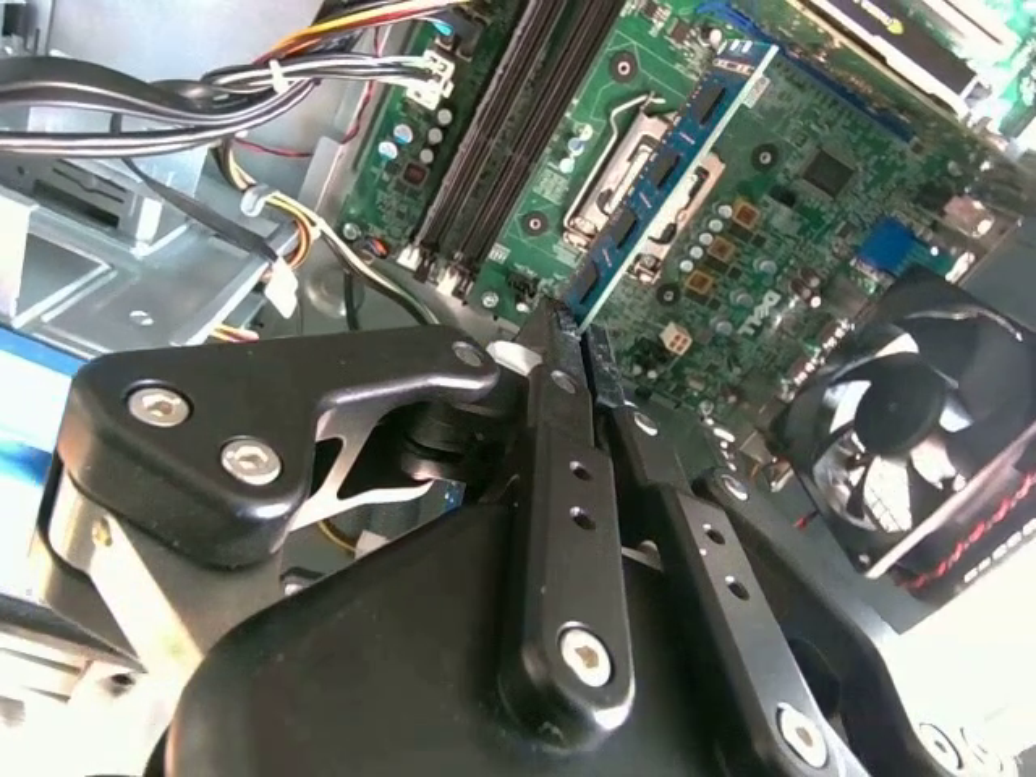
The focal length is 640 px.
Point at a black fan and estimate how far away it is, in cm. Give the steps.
Pixel: (915, 403)
Opposite edges: (816, 501), (1001, 317)
Apparent size = √((1001 − 816)² + (501 − 317)²) = 261 px
Physical size ≈ 9.1 cm
Depth = focal length × physical size / apparent size = 640 × 9.1 / 261 = 22.3 cm
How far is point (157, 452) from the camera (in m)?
0.069
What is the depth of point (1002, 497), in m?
0.192
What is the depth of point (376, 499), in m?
0.108
